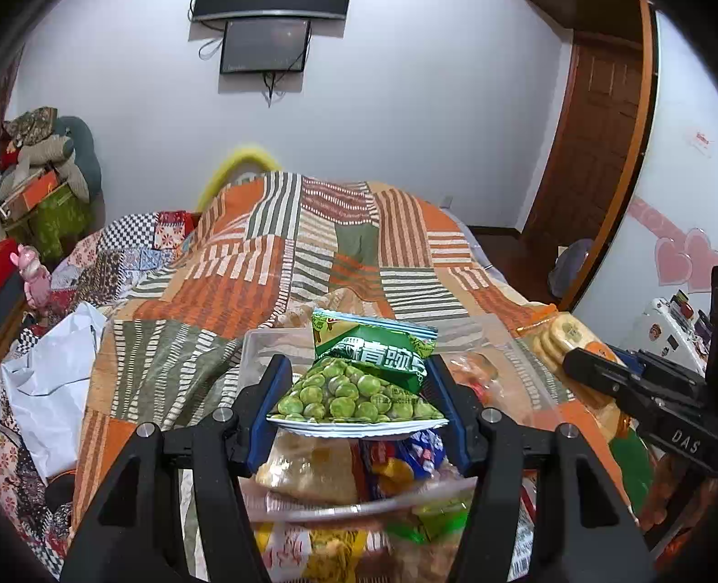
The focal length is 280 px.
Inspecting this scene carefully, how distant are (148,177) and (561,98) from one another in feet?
9.226

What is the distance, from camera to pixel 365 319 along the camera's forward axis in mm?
118

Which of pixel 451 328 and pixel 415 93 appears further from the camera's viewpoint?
pixel 415 93

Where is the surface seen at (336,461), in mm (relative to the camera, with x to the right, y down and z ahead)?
(-16, 116, 166)

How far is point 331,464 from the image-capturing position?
0.166 m

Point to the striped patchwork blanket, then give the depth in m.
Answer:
(311, 251), 0.506 m

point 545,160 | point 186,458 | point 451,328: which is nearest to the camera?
point 186,458

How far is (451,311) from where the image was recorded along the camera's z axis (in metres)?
0.444

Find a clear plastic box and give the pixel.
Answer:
(256, 354)

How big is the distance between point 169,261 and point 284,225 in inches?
19.38

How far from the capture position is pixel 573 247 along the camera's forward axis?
139.3cm

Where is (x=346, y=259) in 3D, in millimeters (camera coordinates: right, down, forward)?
(-24, -63, 545)

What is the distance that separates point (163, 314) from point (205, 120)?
125.8 centimetres

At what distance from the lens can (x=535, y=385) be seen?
27.7 centimetres

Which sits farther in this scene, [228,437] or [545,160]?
[545,160]

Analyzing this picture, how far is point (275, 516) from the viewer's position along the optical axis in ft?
0.386

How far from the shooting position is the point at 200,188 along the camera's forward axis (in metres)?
1.232

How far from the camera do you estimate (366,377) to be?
95 mm

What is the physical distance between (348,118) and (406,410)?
149.9cm

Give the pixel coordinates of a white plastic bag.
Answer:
(48, 387)
